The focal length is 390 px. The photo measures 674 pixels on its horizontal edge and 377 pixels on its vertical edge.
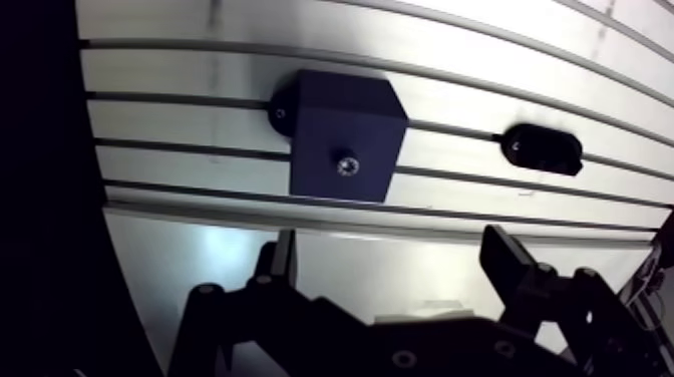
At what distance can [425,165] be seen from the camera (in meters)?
0.362

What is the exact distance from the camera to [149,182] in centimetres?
36.0

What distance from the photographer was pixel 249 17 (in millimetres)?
268

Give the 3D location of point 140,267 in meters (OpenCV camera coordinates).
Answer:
(-0.218, 0.090, 0.420)

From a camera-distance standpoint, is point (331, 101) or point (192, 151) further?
point (192, 151)

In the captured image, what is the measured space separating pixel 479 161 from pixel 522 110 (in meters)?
0.068

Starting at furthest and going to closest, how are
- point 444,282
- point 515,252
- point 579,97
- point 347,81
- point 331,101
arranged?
1. point 444,282
2. point 579,97
3. point 347,81
4. point 331,101
5. point 515,252

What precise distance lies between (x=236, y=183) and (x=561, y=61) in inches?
13.11

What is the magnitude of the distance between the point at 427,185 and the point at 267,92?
182 millimetres

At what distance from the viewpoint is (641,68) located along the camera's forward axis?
0.289 metres

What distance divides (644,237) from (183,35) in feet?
2.268

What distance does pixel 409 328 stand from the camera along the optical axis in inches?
3.98

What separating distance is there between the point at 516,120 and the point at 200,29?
294 mm

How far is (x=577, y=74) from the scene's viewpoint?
0.980ft

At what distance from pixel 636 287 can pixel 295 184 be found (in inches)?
25.76

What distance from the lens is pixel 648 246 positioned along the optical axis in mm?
460

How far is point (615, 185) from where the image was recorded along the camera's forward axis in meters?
0.390

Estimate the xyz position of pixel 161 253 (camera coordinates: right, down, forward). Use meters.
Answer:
(-0.181, 0.069, 0.405)

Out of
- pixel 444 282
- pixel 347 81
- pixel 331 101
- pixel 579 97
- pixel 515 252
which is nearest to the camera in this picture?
pixel 515 252

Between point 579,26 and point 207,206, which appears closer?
point 579,26

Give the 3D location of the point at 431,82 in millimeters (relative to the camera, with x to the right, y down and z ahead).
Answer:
(93, -93, 308)

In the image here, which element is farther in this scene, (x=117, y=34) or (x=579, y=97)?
(x=579, y=97)

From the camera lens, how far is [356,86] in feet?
0.934
